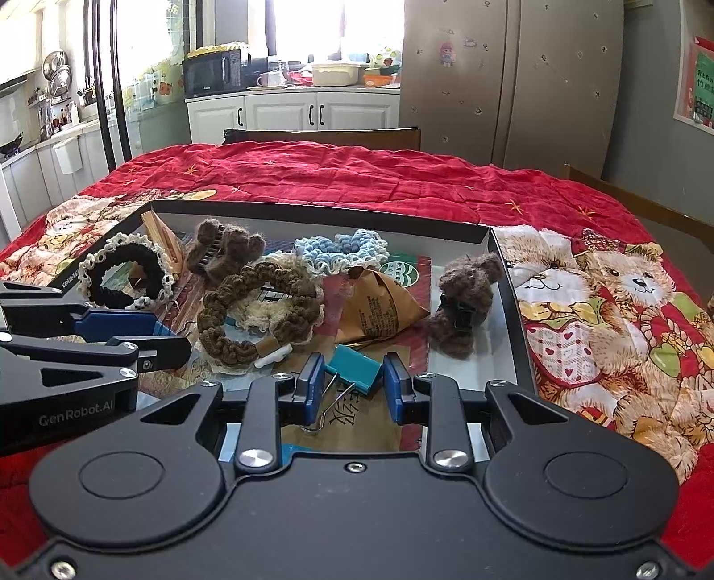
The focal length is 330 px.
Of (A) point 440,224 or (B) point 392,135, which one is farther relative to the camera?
(B) point 392,135

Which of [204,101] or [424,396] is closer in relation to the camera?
[424,396]

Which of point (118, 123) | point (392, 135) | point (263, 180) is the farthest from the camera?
point (118, 123)

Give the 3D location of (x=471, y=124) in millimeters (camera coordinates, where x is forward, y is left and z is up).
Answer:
(1153, -459, 619)

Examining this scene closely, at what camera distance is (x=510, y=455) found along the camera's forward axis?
0.05 meters

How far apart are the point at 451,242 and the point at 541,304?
8.7 cm

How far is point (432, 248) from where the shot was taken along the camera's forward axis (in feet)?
0.84

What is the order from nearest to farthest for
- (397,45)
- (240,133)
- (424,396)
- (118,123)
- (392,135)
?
(424,396)
(392,135)
(240,133)
(118,123)
(397,45)

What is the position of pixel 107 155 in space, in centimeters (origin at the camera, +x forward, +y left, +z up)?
(137.6, 138.1, 70.1)

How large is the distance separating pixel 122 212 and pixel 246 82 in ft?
5.64

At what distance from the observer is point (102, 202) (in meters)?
0.39

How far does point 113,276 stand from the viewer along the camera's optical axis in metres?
0.24

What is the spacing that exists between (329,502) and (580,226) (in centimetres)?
41.0

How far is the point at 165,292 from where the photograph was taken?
200mm

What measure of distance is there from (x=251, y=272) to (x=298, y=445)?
0.348 feet

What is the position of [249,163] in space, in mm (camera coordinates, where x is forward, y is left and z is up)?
(470, 162, 181)

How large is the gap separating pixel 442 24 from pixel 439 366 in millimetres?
1299

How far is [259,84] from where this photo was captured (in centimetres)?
169.5

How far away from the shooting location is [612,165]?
1.06 meters

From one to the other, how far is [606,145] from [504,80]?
52.2cm

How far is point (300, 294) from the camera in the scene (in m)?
0.19

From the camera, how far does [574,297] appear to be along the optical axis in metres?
0.23

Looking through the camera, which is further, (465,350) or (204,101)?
(204,101)
